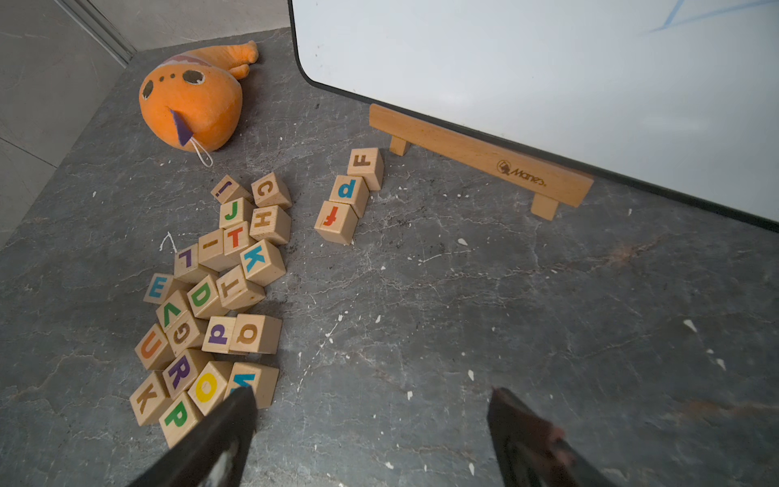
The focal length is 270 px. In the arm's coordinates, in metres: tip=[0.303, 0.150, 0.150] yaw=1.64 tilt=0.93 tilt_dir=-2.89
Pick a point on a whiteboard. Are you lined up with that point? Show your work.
Whiteboard: at (639, 88)
Spot straight below the gripper: (419, 391)
Offset right in the image ≈ 0.150 m
Offset up in the image ≈ 0.153 m
Image right, in the arm's axes = (cos(yaw), sin(yaw)) = (cos(1.64), sin(1.64)) = (-0.069, 0.998)
Image up, in the arm's axes = (-sin(yaw), cos(yaw)) = (-0.998, -0.069)
Move = offset right × image right + offset up × image up = 0.150 × (-0.069, 0.998) + 0.153 × (-0.998, -0.069) = (-0.163, 0.139) m
New position = tip + move = (0.303, 0.150) + (-0.163, 0.139) = (0.140, 0.289) m
Length of the move = √((-0.163)² + 0.139²) = 0.214 m
Lined up (within 0.02 m)? 0.214 ≥ 0.02, so no
